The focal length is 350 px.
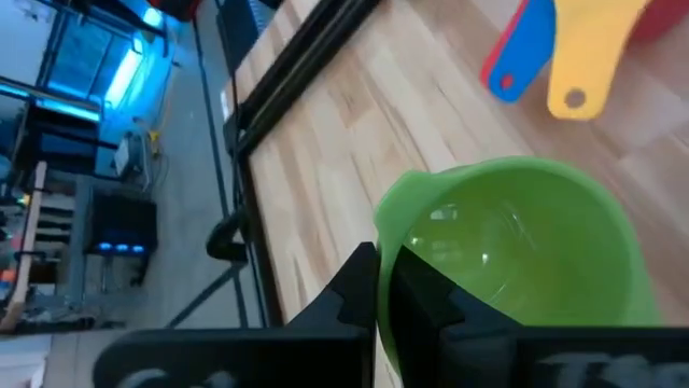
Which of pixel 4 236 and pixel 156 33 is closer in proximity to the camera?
pixel 4 236

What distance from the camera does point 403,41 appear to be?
365 mm

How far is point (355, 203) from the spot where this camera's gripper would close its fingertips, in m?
0.259

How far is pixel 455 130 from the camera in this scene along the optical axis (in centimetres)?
30.3

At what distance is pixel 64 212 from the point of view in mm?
2903

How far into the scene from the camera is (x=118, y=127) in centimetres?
402.9

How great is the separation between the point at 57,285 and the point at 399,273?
3700mm

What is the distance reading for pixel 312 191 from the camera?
0.419 meters

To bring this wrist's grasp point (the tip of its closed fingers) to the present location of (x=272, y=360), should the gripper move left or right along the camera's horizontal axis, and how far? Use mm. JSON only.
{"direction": "left", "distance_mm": 18}

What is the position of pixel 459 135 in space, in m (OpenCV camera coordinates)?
(0.096, -0.054, 0.300)

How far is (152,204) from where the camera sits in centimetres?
316.4

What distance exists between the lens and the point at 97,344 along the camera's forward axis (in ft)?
10.530

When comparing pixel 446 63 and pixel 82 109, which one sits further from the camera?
pixel 82 109

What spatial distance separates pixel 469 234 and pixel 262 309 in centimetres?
35.3

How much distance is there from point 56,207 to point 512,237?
372.1 centimetres

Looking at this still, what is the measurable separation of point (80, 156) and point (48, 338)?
1.786 meters

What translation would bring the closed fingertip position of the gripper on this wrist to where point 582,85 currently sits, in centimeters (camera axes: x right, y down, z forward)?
(12.3, -8.3, 8.6)

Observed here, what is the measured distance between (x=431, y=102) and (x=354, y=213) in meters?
0.133

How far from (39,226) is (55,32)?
84.01 inches

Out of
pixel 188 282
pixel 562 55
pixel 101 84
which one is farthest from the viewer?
pixel 101 84

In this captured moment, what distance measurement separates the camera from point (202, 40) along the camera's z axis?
10.395 ft

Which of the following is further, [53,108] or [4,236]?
[53,108]

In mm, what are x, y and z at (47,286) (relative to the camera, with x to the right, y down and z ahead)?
(-2475, 727, 2846)

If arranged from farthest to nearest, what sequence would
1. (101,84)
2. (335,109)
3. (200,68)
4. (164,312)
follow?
(101,84) > (200,68) > (164,312) > (335,109)

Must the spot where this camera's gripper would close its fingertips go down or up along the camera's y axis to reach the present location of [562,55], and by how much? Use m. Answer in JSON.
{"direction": "up", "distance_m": 0.102}

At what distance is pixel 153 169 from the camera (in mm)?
3409

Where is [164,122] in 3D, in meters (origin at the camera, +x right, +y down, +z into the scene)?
(-1.847, -0.760, 3.487)
